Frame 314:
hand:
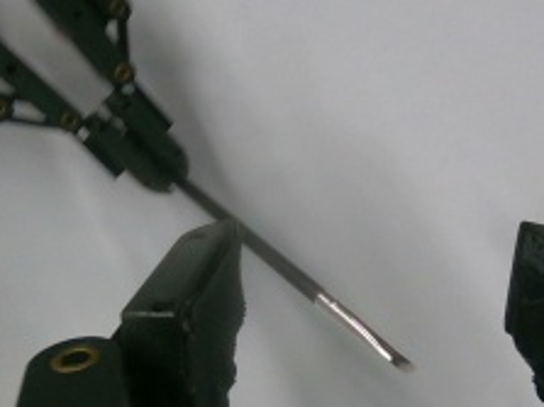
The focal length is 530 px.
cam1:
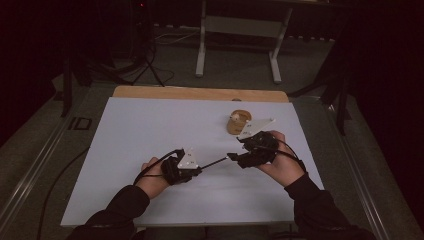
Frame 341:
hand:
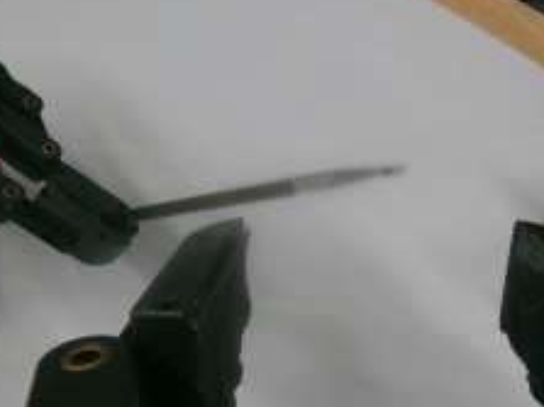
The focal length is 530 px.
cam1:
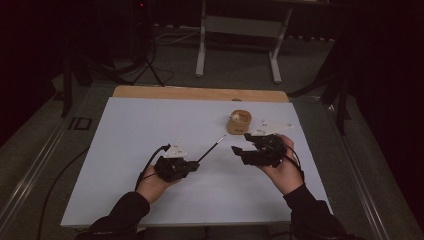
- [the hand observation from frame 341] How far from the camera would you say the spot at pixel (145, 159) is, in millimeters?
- 360 millimeters.
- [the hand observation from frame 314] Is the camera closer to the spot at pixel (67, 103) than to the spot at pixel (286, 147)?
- Yes.
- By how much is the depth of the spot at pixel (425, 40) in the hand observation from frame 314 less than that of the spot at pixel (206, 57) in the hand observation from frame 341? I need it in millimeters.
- 72 millimeters.
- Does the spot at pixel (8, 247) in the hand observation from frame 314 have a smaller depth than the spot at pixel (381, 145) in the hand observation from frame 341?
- Yes.
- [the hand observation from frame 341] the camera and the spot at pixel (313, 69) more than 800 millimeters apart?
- No.
